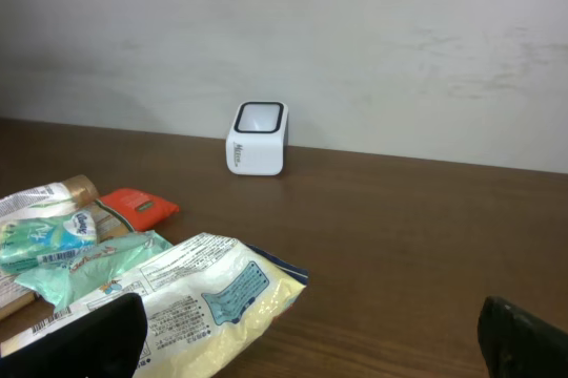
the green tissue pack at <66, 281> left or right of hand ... left
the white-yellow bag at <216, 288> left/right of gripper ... left
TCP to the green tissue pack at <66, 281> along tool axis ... 6 inches
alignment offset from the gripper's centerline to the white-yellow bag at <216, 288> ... left: 3 inches, down: 5 inches
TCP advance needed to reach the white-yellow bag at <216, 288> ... 6 inches
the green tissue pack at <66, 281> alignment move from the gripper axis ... left: 8 inches, down: 5 inches
